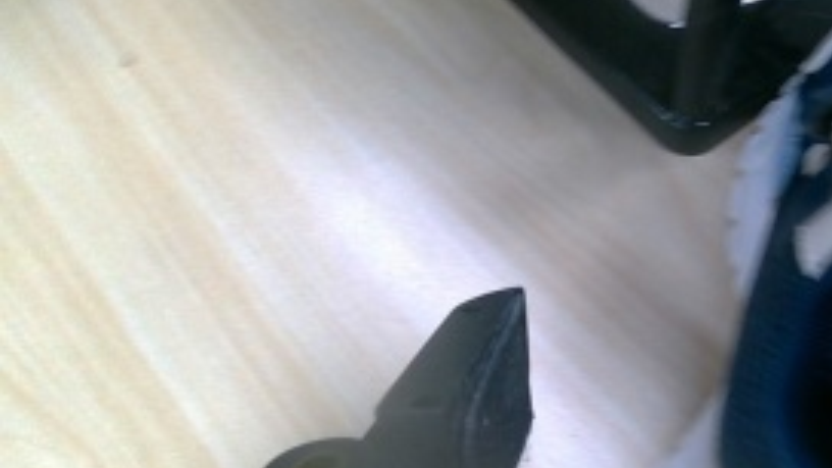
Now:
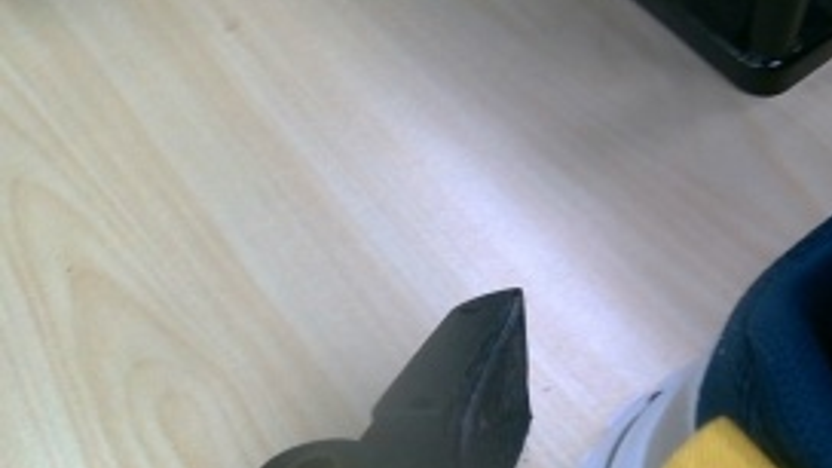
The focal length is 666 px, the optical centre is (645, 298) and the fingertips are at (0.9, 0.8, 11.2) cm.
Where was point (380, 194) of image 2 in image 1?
[280, 250]
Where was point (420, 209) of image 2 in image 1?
[322, 268]
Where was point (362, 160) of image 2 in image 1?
[262, 212]
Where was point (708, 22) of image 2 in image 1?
[634, 79]
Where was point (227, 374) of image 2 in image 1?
[96, 451]
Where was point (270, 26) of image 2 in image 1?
[172, 62]
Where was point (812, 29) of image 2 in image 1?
[738, 87]
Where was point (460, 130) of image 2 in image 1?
[370, 183]
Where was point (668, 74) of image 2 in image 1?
[592, 130]
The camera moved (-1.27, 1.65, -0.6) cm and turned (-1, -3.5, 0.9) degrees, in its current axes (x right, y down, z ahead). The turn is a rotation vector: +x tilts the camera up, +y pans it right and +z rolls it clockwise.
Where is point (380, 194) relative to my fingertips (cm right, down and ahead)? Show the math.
In image 1: (280, 250)
Lens distortion: small
Without the rotation = (280, 250) rotated by (1, 3.5, -0.9) degrees = (330, 245)
Shift in y = 245 - 194 = 51 px
Pixels from centre = 245 - 298 = -53 px
Depth = (focal length × move down - pixels from centre × move ahead) / shift = (666 × 1.65 - (-53) × (-0.6)) / 51 = (1098.9 - 31.8) / 51 = 1067.1 / 51 = 20.9 cm
Right of the camera = (x - centre x) × depth / focal length = (380 - 645) × 20.9 / 666 = -8.3 cm
Down from the camera = (y - centre y) × depth / focal length = (194 - 298) × 20.9 / 666 = -3.3 cm
Offset = (right, down, depth) - fingertips = (-8.3, -3.3, 20.9) - (0.9, 0.8, 11.2) = (-9.2, -4.1, 9.7) cm
Would the fingertips close on that exact spot? no
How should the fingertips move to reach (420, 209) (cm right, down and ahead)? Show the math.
In image 1: (322, 268)
Lens distortion: small
Without the rotation = (322, 268) rotated by (1, 3.5, -0.9) degrees = (370, 262)
Shift in y = 262 - 209 = 53 px
Pixels from centre = 262 - 298 = -36 px
Depth = (focal length × move down - pixels from centre × move ahead) / shift = (666 × 1.65 - (-36) × (-0.6)) / 53 = (1098.9 - 21.6) / 53 = 1077.3 / 53 = 20.3 cm
Right of the camera = (x - centre x) × depth / focal length = (420 - 645) × 20.3 / 666 = -6.9 cm
Down from the camera = (y - centre y) × depth / focal length = (209 - 298) × 20.3 / 666 = -2.7 cm
Offset = (right, down, depth) - fingertips = (-6.9, -2.7, 20.3) - (0.9, 0.8, 11.2) = (-7.8, -3.5, 9.1) cm
Would the fingertips close on that exact spot? no
